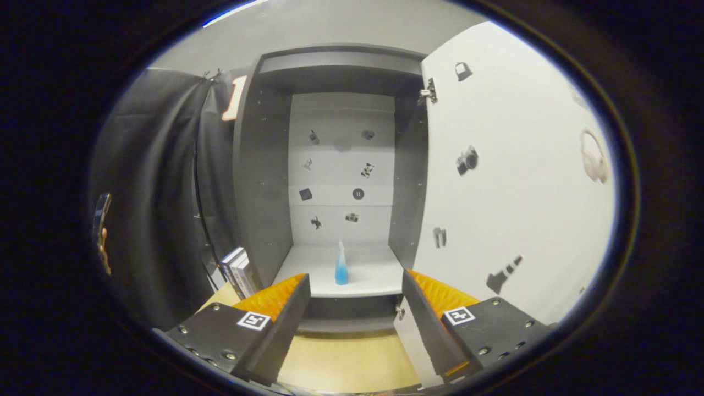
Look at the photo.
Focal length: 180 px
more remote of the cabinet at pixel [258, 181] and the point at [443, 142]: cabinet at pixel [258, 181]
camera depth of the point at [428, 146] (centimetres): 30.8
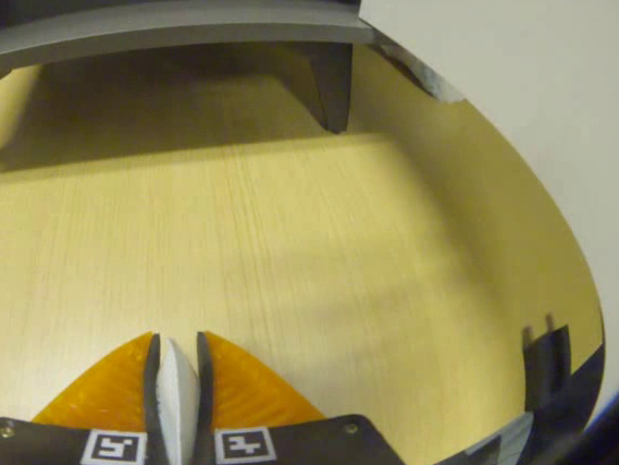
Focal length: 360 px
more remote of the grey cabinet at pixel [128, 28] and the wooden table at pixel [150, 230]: wooden table
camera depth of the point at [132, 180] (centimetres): 23.5
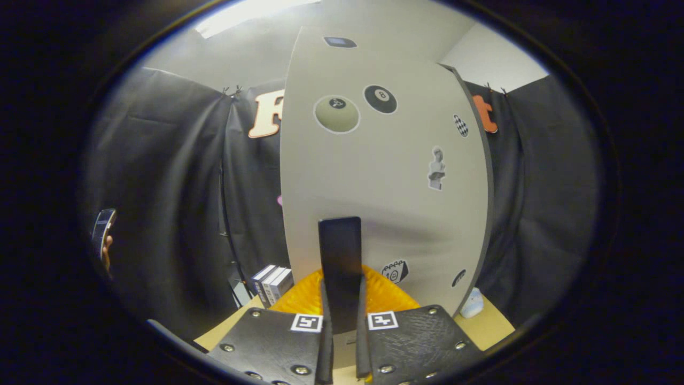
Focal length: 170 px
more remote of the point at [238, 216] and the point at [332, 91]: point at [238, 216]
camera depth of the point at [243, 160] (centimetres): 64.4
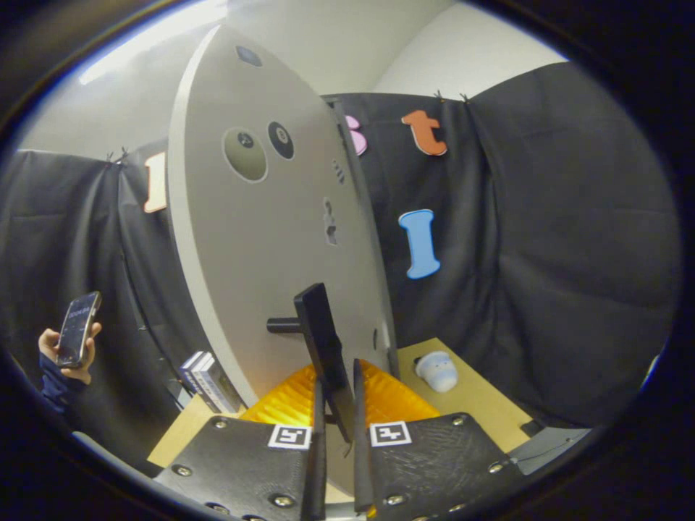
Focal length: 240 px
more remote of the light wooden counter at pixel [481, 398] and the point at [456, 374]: point at [456, 374]
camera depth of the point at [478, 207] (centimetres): 85.8
